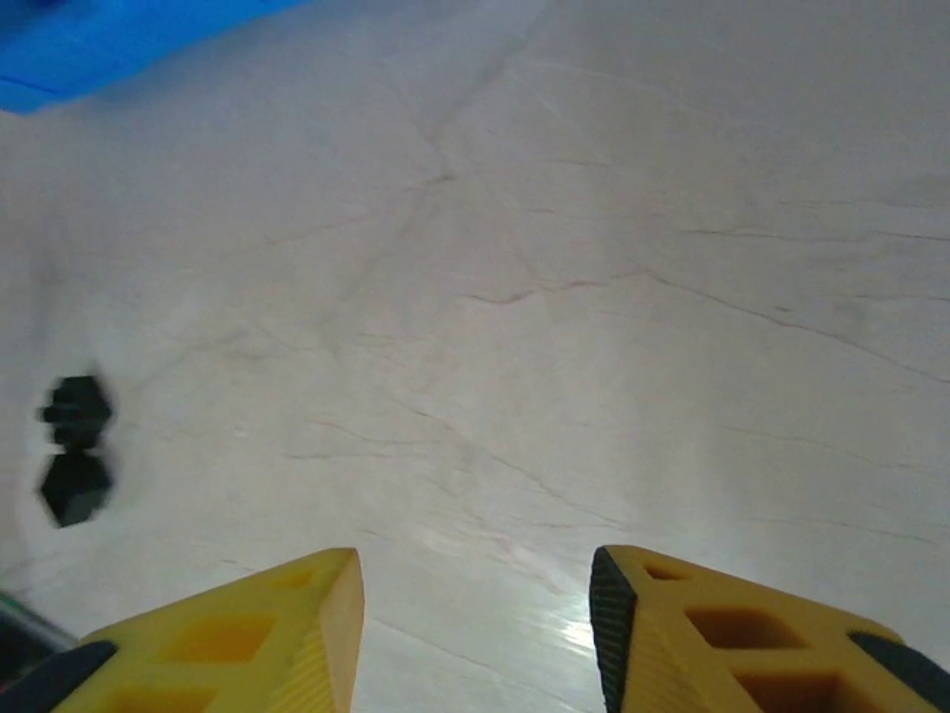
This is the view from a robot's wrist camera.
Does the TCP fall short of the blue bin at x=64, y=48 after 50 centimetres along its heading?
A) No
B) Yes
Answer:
A
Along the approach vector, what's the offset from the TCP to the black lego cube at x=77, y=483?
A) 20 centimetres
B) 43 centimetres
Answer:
A
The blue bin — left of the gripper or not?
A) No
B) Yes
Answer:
B
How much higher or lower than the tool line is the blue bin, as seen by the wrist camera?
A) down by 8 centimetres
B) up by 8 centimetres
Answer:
B
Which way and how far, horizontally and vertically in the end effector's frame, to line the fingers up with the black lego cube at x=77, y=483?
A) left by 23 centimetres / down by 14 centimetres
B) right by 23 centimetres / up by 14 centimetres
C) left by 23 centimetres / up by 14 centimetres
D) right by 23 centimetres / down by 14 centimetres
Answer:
A
